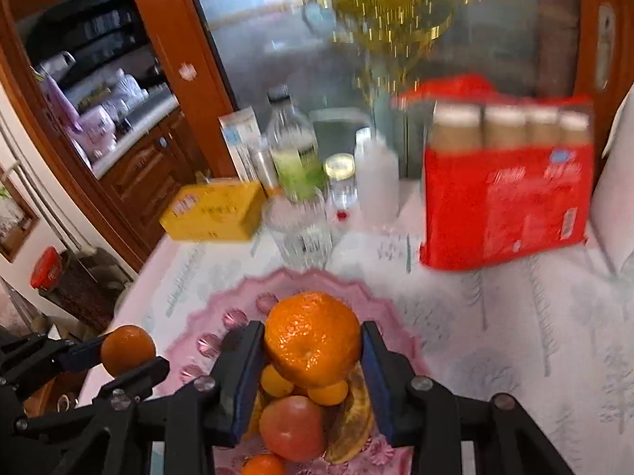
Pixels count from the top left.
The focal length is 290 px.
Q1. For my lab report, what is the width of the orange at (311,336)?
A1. About 4 cm.

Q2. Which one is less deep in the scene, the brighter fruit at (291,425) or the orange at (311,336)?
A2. That would be the orange.

